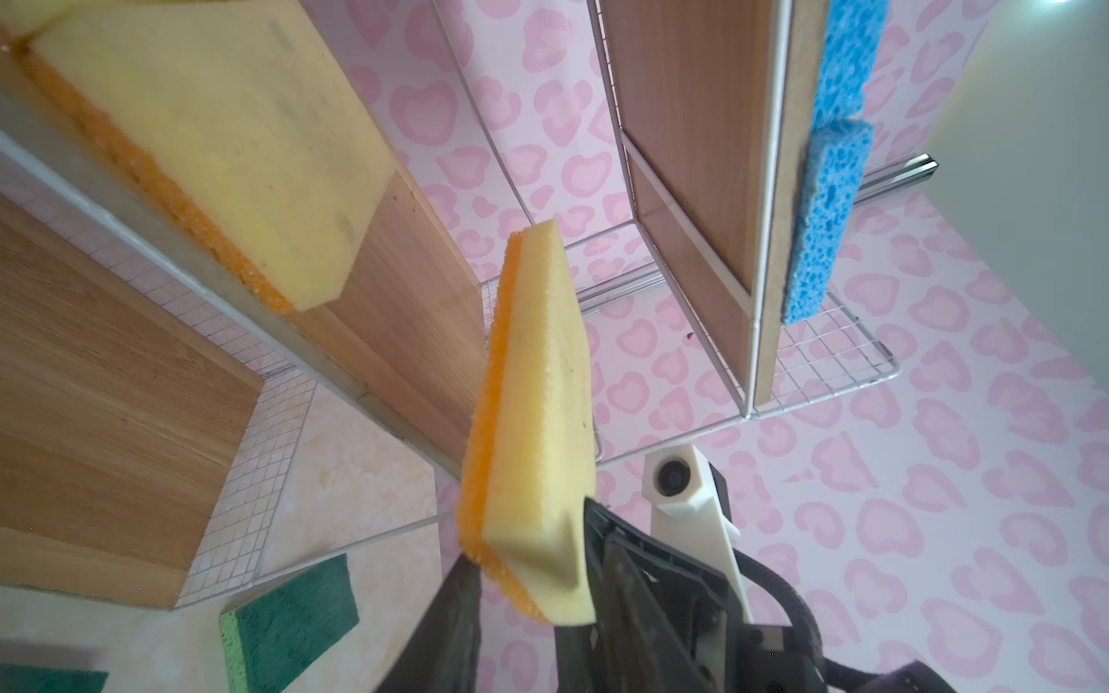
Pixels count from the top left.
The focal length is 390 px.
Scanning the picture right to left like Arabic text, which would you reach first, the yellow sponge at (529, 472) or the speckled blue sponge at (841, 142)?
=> the speckled blue sponge
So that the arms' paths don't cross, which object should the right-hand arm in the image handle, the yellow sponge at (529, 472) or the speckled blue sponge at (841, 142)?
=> the speckled blue sponge
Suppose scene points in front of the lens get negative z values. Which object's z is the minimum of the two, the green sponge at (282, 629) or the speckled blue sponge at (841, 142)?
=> the green sponge
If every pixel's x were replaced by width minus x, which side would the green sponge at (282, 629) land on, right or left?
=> right
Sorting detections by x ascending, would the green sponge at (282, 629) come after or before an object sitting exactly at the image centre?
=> before
